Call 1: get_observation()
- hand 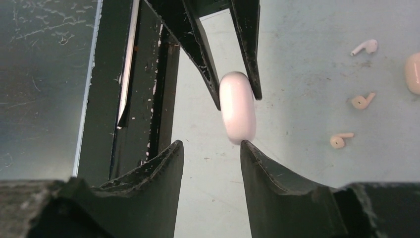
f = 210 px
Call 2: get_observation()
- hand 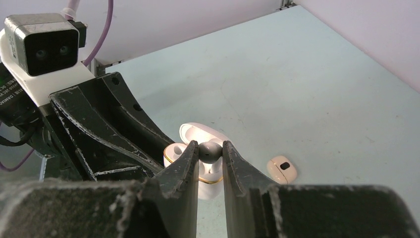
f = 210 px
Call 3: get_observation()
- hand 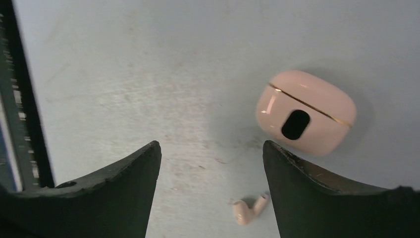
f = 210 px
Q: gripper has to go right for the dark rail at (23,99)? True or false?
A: false
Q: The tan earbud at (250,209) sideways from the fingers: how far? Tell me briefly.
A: For the tan earbud at (250,209): 3.1 cm to the right.
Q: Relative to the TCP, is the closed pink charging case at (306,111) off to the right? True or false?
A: true
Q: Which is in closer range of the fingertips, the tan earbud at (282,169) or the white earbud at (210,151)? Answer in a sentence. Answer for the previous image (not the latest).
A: Closer one's the white earbud.
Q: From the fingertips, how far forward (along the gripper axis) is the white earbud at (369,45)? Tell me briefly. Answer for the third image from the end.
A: Roughly 17.0 cm.
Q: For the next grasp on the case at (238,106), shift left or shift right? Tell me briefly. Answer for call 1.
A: Easy: right.
